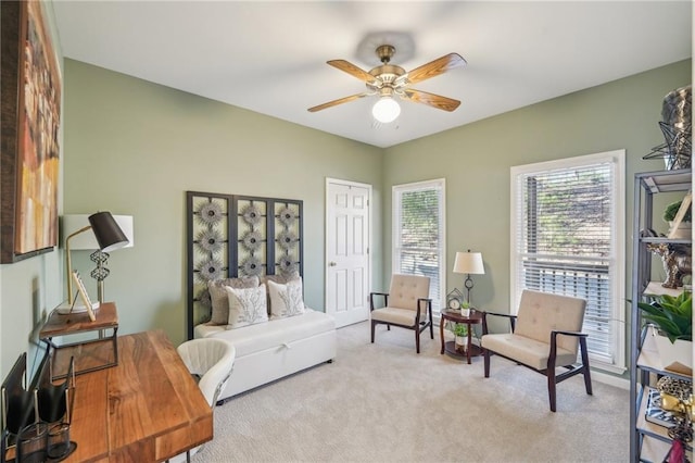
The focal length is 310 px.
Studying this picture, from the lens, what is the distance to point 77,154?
8.58ft

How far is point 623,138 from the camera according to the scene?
112 inches

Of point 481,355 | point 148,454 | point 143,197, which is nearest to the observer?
point 148,454

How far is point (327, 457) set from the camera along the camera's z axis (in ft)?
6.52

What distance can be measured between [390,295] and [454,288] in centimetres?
87

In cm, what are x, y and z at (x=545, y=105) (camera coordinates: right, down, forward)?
(213, -135, 335)

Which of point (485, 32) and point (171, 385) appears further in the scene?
point (485, 32)

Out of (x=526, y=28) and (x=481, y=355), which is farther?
(x=481, y=355)

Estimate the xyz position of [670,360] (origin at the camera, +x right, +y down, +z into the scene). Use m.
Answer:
(1.46, 0.58, 1.41)

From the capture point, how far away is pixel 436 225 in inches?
177

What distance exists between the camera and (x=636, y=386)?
5.40ft

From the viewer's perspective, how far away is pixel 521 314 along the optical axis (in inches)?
123

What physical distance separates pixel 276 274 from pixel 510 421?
274cm

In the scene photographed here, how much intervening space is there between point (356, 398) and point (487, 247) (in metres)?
2.41

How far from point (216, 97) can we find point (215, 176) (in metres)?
0.83

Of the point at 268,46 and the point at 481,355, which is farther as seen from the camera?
the point at 481,355

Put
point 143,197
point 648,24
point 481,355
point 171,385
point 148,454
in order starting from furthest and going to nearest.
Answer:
point 481,355 > point 143,197 > point 648,24 > point 171,385 > point 148,454

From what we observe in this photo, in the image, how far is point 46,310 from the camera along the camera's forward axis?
1.80m

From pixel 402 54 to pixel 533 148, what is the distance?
6.51 ft

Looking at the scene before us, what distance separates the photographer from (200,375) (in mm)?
2021

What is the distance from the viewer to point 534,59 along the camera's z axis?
8.28ft

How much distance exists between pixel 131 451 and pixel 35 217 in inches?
36.8

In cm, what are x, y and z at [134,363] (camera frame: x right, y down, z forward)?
(-108, 67, 157)
